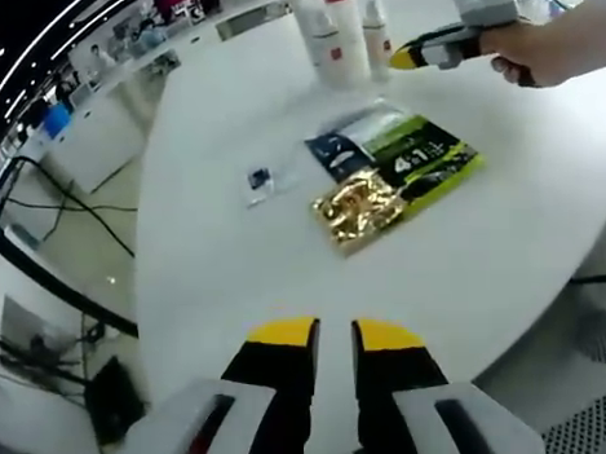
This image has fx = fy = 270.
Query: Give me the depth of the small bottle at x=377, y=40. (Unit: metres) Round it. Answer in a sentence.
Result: The small bottle at x=377, y=40 appears at a camera distance of 0.31m.
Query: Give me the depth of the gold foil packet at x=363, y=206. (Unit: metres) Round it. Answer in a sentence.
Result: The gold foil packet at x=363, y=206 appears at a camera distance of 0.21m.
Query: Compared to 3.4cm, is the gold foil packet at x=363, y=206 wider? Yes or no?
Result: yes
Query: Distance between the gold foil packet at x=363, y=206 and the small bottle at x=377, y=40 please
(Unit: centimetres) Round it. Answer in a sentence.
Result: Measured point to point, the gold foil packet at x=363, y=206 and the small bottle at x=377, y=40 are 23cm apart.
